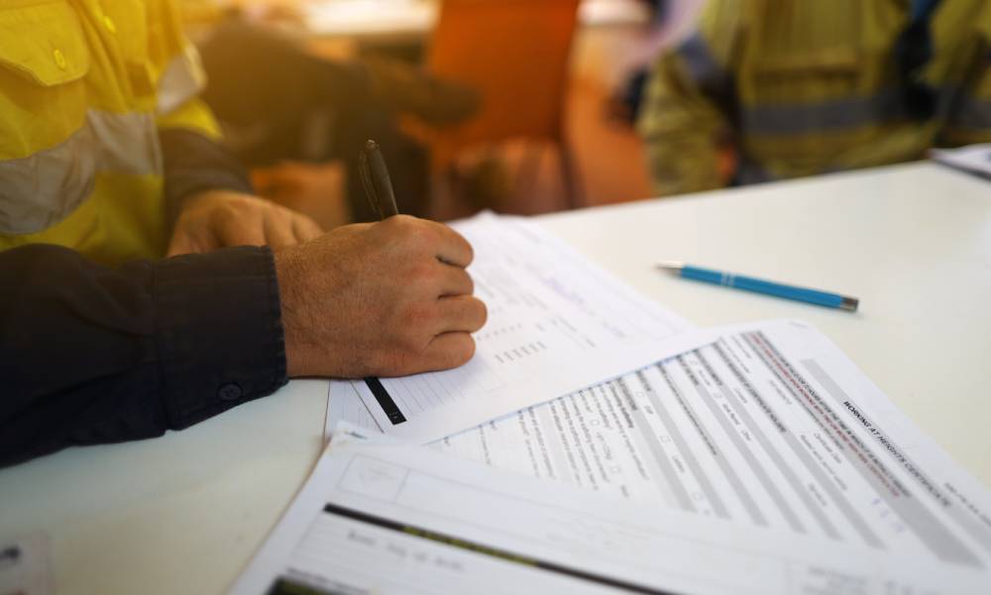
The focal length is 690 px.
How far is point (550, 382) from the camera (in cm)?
41.0
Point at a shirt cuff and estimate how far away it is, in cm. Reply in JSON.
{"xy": [217, 331], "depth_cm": 38.4}
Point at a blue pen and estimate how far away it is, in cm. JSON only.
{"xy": [762, 286], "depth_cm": 50.1}
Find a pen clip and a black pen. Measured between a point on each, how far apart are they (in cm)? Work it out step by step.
Pen clip: at (369, 183), depth ~ 42.8 cm
Black pen: at (377, 180), depth ~ 42.6 cm
Gap in the image plane ~ 0.6 cm
Depth gap = 42.8 - 42.6 = 0.2 cm
Total distance = sqrt(gap in the image plane**2 + depth gap**2) = sqrt(0.6**2 + 0.2**2) = 0.6 cm
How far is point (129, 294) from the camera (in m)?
0.381
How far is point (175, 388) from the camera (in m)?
0.372
